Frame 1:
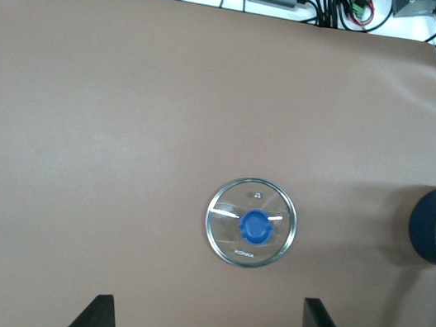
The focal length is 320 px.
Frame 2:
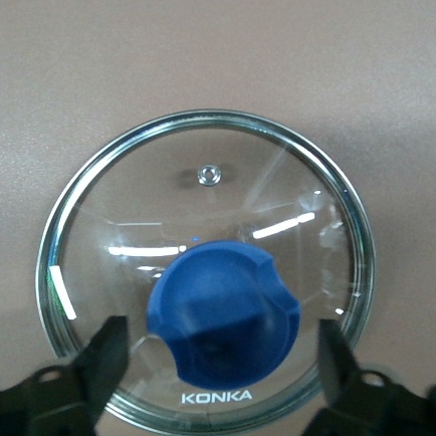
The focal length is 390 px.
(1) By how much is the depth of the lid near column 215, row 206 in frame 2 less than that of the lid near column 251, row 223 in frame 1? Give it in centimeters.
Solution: 36.1cm
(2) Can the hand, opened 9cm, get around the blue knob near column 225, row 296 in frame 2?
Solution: yes
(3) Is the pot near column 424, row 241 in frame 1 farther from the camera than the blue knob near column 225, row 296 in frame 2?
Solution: yes
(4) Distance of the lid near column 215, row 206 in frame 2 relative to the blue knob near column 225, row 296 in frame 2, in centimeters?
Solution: 6.0cm
